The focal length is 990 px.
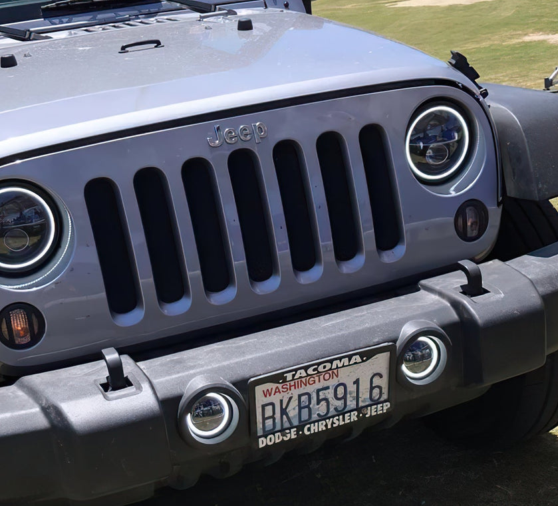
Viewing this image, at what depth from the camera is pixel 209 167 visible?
7.94ft

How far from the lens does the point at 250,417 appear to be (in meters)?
2.33

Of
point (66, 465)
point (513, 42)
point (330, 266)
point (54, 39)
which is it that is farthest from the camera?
point (513, 42)

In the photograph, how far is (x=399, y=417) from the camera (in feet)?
8.60

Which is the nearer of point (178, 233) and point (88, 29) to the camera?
point (178, 233)

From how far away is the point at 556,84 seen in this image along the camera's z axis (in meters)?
10.0

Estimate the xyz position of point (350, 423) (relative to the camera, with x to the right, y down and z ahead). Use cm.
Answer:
(18, 42, 248)

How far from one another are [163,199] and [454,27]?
50.2 feet

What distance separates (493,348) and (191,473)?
807mm

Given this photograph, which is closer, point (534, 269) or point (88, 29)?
point (534, 269)

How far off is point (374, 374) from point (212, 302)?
43cm

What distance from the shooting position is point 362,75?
8.56 feet

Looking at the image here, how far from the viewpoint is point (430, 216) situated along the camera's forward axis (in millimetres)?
2699

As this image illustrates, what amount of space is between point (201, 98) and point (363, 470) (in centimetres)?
157

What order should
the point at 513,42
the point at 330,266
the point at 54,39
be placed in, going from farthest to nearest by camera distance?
the point at 513,42
the point at 54,39
the point at 330,266

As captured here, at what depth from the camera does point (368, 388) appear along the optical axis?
96.7 inches

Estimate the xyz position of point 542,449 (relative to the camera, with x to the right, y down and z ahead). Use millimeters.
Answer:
(897, 671, 3448)

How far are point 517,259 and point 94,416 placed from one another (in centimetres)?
123

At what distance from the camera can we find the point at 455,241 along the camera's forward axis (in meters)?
2.76

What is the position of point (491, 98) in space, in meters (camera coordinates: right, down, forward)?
(0.63, -0.46, 2.98)

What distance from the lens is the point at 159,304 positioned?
243 cm

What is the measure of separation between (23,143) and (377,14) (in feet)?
66.4
